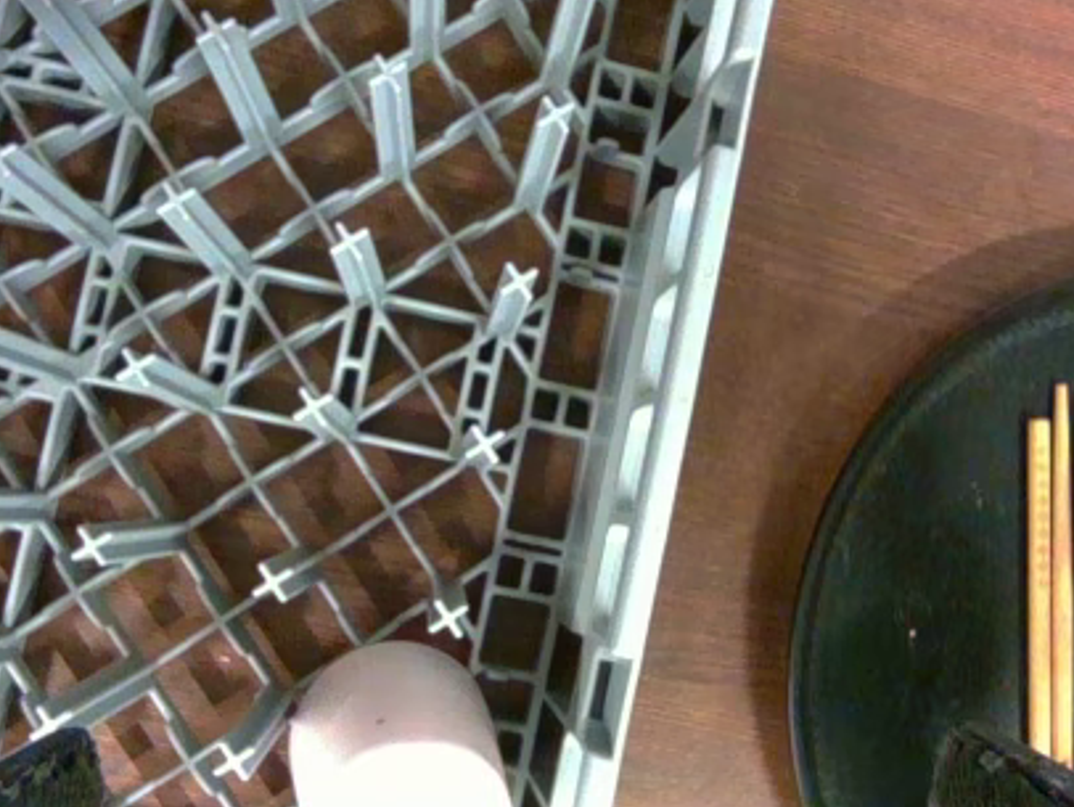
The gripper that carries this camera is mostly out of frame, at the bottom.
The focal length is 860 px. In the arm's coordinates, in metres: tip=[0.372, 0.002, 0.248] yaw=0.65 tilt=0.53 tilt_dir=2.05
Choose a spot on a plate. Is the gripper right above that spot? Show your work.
Plate: pixel (908, 617)
Going straight down, the gripper lands at: (462, 596)
Gap right in the image: about 0.192 m
Gap up in the image: about -0.010 m
Image right, in the arm's axes = (cos(yaw), sin(yaw)) = (cos(0.65), sin(0.65)) = (0.796, 0.605)
Image up, in the arm's axes = (-sin(yaw), cos(yaw)) = (-0.605, 0.796)
Move = gap right * image right + gap up * image up = 0.192 * (0.796, 0.605) + (-0.010) * (-0.605, 0.796) = (0.159, 0.108) m
New position = tip + move = (0.372, 0.002) + (0.159, 0.108) = (0.531, 0.110) m
Length of the move = sqrt(0.159^2 + 0.108^2) = 0.192 m
Lined up (within 0.02 m)? 0.192 >= 0.02, so no
